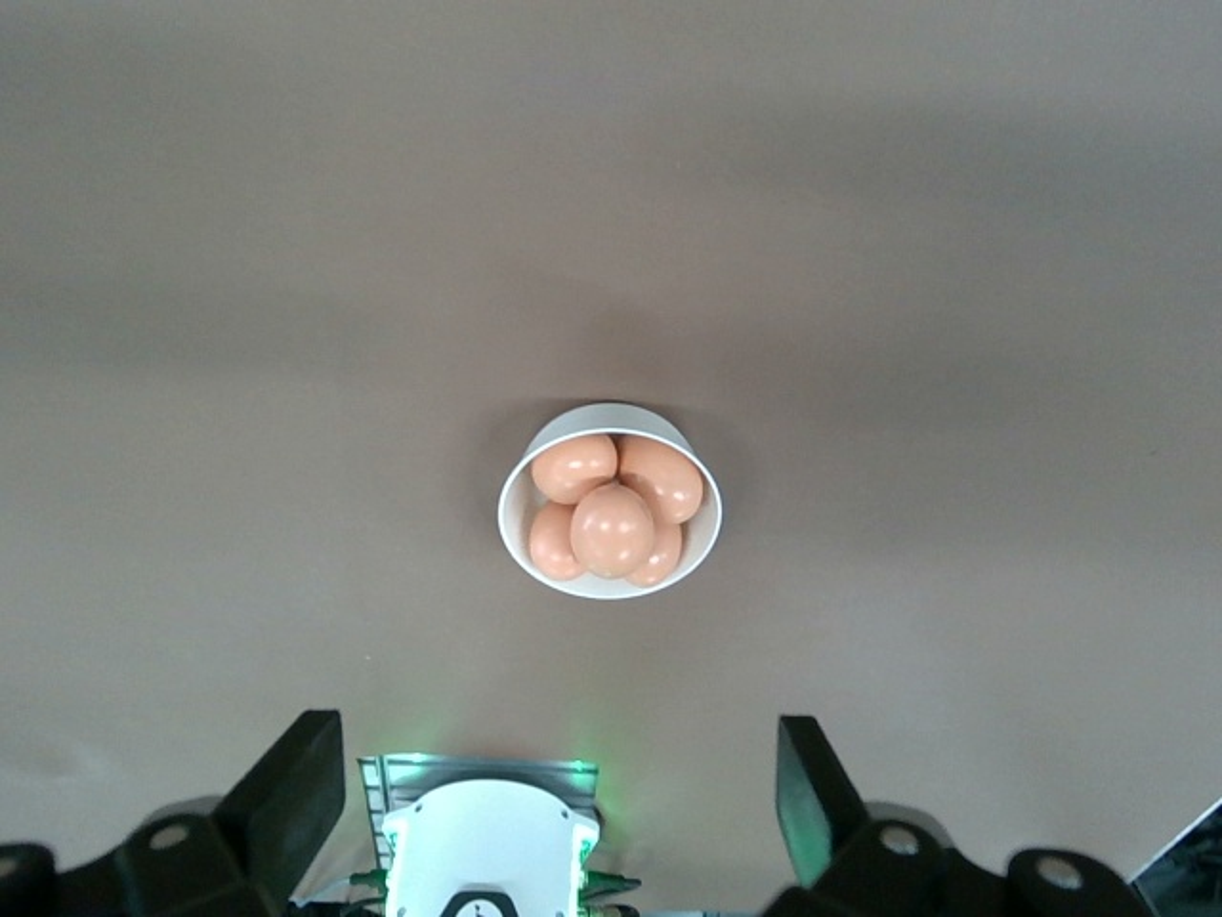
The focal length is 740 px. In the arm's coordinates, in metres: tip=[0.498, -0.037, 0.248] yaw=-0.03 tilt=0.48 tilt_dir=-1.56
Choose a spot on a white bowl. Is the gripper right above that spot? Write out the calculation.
White bowl: pixel (613, 419)
Spot straight below the gripper: (576, 302)
Offset right in the image ≈ 0.018 m
Offset up in the image ≈ -0.051 m
Image right, in the arm's axes = (cos(yaw), sin(yaw)) = (cos(-0.03), sin(-0.03)) = (1.000, -0.030)
Image up, in the arm's axes = (-sin(yaw), cos(yaw)) = (0.030, 1.000)
Move = offset right * image right + offset up * image up = 0.018 * (1.000, -0.030) + (-0.051) * (0.030, 1.000) = (0.016, -0.052) m
New position = tip + move = (0.498, -0.037) + (0.016, -0.052) = (0.514, -0.089) m
Length of the move = sqrt(0.016^2 + (-0.052)^2) = 0.054 m
Lined up (within 0.02 m)? 0.054 >= 0.02, so no
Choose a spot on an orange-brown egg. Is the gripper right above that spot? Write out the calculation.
Orange-brown egg: pixel (655, 469)
Spot straight below the gripper: (576, 302)
Offset right in the image ≈ 0.037 m
Offset up in the image ≈ -0.073 m
Image right, in the arm's axes = (cos(yaw), sin(yaw)) = (cos(-0.03), sin(-0.03)) = (1.000, -0.030)
Image up, in the arm's axes = (-sin(yaw), cos(yaw)) = (0.030, 1.000)
Move = offset right * image right + offset up * image up = 0.037 * (1.000, -0.030) + (-0.073) * (0.030, 1.000) = (0.035, -0.074) m
New position = tip + move = (0.498, -0.037) + (0.035, -0.074) = (0.533, -0.111) m
Length of the move = sqrt(0.035^2 + (-0.074)^2) = 0.082 m
Lined up (within 0.02 m)? 0.082 >= 0.02, so no
